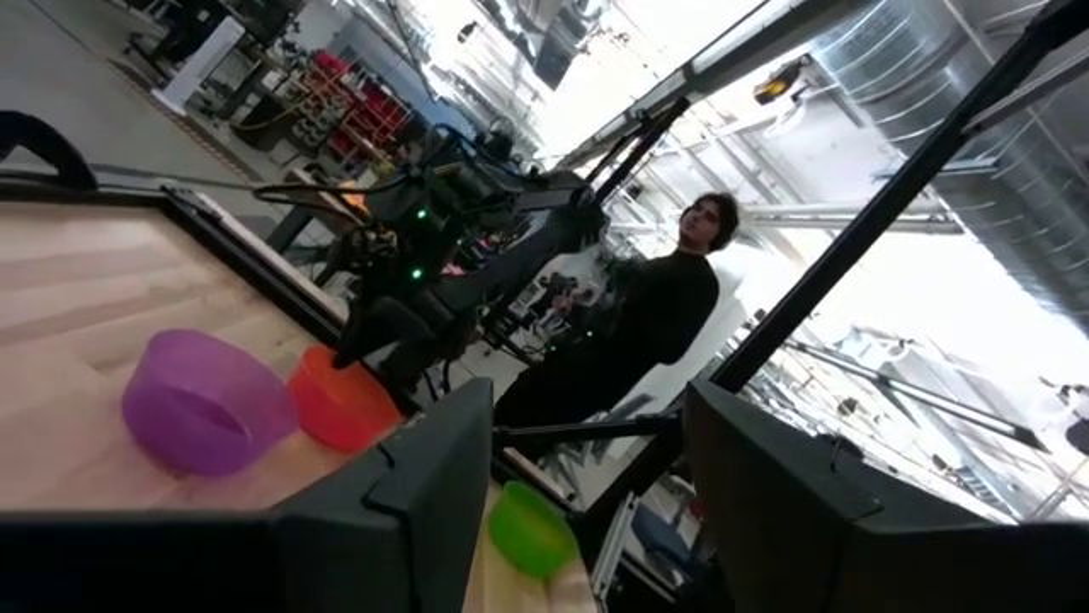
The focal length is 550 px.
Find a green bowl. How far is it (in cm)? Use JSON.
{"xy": [531, 533], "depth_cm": 63.0}
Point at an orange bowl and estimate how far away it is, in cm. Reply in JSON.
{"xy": [349, 416], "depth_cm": 53.3}
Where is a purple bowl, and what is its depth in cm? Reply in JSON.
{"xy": [240, 407], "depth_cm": 44.6}
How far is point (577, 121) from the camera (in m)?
5.408
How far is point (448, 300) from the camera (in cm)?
60.0
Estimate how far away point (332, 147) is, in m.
5.271
